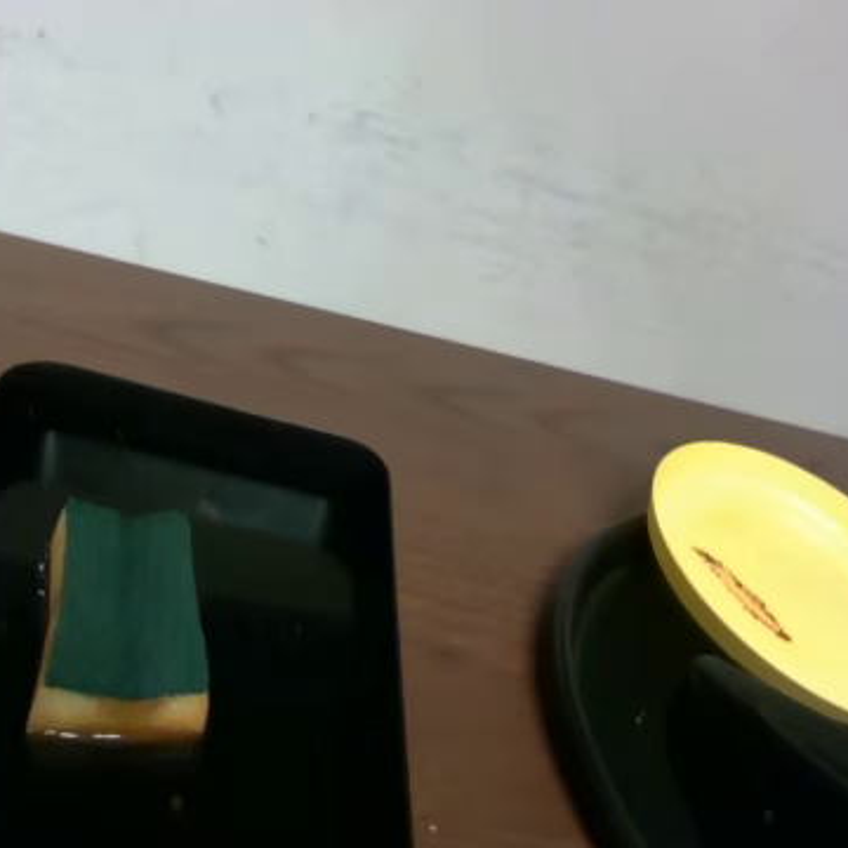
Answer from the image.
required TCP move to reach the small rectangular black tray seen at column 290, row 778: 0.3 inches left, 5.9 inches down, 4.3 inches forward.
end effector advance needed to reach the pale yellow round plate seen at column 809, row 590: 10.6 inches.
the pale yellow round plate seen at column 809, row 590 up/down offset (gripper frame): 7.7 inches down.
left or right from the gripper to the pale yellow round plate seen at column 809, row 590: Right.
